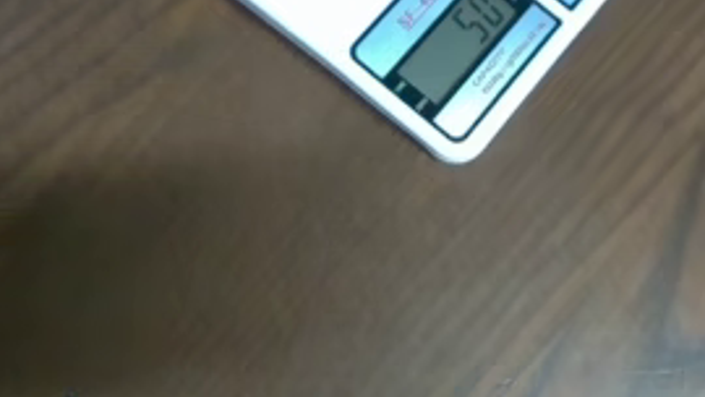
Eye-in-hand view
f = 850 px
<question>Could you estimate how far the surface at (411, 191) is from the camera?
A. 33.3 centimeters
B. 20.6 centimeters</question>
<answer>A</answer>
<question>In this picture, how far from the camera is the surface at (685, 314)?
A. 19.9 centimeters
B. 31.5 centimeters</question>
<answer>B</answer>
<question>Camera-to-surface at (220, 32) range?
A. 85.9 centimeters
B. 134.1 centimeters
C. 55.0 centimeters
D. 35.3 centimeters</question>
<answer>D</answer>
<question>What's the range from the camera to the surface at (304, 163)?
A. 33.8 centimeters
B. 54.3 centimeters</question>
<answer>A</answer>
